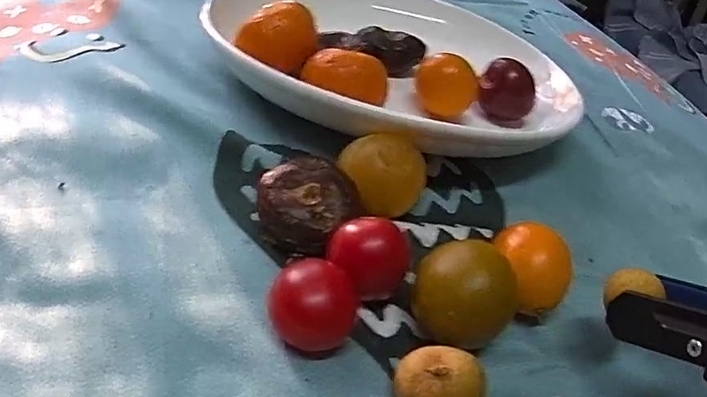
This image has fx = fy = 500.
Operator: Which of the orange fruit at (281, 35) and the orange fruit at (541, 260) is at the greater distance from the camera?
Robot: The orange fruit at (281, 35)
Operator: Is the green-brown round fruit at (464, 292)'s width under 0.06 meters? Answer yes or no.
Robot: Yes
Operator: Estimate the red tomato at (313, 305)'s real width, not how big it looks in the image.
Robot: Approx. 0.029 meters
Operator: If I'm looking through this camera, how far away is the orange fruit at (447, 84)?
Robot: Approx. 0.258 meters
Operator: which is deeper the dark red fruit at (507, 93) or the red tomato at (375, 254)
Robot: The dark red fruit
